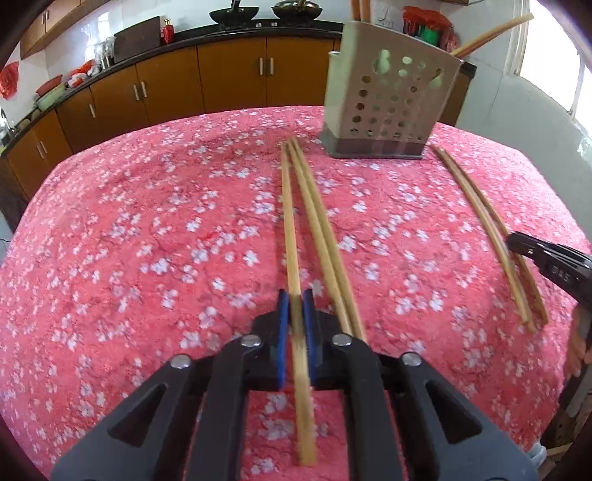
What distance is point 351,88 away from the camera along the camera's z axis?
0.163m

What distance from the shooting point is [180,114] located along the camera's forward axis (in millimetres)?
1118

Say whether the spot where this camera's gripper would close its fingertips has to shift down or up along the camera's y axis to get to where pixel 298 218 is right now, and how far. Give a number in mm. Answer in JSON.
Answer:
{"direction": "up", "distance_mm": 52}

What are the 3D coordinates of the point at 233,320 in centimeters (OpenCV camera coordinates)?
(-3.5, 4.5, 12.1)

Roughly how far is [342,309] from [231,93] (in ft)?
4.544

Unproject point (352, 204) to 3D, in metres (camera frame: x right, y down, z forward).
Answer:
(0.047, -0.030, 0.180)

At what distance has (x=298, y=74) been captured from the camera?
1.063m

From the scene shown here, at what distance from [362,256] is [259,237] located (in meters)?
0.073

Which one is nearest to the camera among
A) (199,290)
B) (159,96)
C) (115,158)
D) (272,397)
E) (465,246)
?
(272,397)

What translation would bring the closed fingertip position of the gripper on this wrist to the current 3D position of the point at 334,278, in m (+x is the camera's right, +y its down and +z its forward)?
(0.025, -0.013, 0.006)

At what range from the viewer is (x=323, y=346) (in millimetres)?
77

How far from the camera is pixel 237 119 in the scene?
273 millimetres

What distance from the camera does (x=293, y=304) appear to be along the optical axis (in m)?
0.122

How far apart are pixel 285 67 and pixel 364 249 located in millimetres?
1323

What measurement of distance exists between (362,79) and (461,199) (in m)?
0.164

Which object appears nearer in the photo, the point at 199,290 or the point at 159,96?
the point at 199,290

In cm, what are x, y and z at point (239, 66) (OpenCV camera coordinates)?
(-30.4, -97.8, 96.1)

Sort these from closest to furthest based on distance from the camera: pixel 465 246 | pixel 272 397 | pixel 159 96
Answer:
pixel 272 397 → pixel 465 246 → pixel 159 96

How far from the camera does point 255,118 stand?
10.77 inches

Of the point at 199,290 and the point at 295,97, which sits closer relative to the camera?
the point at 199,290

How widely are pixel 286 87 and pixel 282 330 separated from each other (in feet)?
4.632

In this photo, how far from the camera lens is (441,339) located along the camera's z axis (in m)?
0.114

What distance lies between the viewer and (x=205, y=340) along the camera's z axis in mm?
112

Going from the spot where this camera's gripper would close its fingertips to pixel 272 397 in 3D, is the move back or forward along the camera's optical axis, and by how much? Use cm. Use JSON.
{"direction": "back", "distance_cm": 3.4}

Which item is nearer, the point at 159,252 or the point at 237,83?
the point at 159,252

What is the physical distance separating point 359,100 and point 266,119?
0.141 meters

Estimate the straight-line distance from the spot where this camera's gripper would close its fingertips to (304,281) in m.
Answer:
0.015
